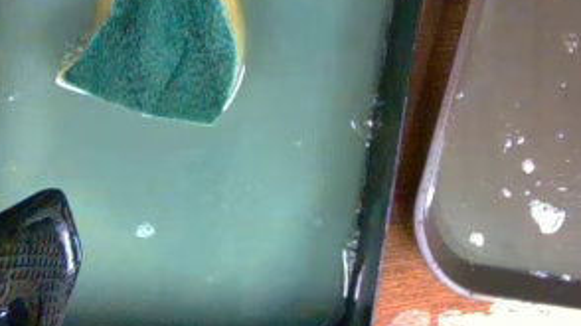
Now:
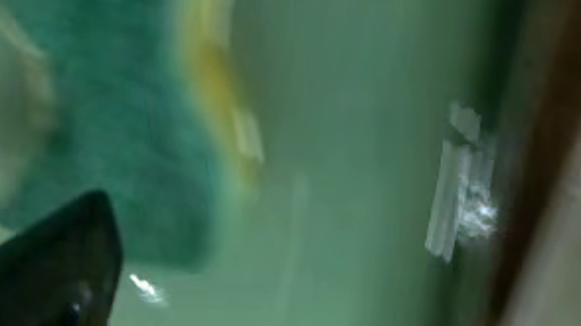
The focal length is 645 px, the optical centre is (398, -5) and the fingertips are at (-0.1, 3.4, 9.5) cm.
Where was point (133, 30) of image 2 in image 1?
out of view
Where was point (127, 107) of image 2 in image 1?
out of view
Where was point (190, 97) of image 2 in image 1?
out of view
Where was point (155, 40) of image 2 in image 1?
out of view
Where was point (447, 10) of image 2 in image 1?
out of view
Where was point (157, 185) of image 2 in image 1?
[188, 58]
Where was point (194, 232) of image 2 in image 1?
[213, 92]
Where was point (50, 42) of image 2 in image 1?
out of view
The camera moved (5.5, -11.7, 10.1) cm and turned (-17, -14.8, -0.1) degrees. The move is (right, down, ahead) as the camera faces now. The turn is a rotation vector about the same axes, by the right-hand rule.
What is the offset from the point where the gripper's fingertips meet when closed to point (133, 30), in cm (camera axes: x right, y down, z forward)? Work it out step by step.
In image 1: out of view, so can't triangulate
Depth by eye ≈ 17.2 cm
Right of the camera = (x − centre x) × depth / focal length = (133 − 398) × 17.2 / 645 = -7.1 cm
Down from the camera = (y − centre y) × depth / focal length = (30 − (-5)) × 17.2 / 645 = 0.9 cm
From the fingertips = (right, down, depth) − fingertips = (-7.1, 0.9, 17.2) − (-0.1, 3.4, 9.5) = (-7.0, -2.5, 7.7) cm
Between the fingers? no
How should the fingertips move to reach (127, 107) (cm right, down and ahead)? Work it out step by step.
In image 1: out of view, so can't triangulate
Depth by eye ≈ 17.9 cm
Right of the camera = (x − centre x) × depth / focal length = (127 − 398) × 17.9 / 645 = -7.5 cm
Down from the camera = (y − centre y) × depth / focal length = (107 − (-5)) × 17.9 / 645 = 3.1 cm
From the fingertips = (right, down, depth) − fingertips = (-7.5, 3.1, 17.9) − (-0.1, 3.4, 9.5) = (-7.4, -0.3, 8.4) cm
Between the fingers? no
